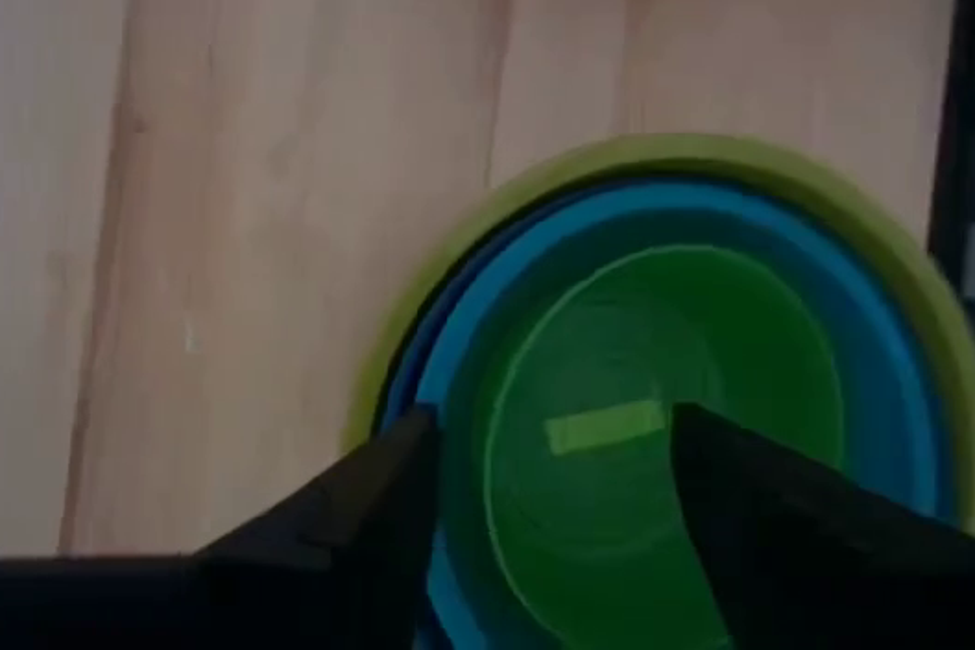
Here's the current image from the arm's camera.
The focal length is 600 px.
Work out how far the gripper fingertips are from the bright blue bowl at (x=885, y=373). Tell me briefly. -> 119 millimetres away.
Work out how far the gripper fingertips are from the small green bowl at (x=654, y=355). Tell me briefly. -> 107 millimetres away.
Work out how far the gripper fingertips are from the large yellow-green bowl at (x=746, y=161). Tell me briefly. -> 102 millimetres away.
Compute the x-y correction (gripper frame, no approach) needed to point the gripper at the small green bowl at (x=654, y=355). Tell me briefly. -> The gripper should go 40 millimetres right and 26 millimetres down.
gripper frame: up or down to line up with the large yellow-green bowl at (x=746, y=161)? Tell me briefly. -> It's up.
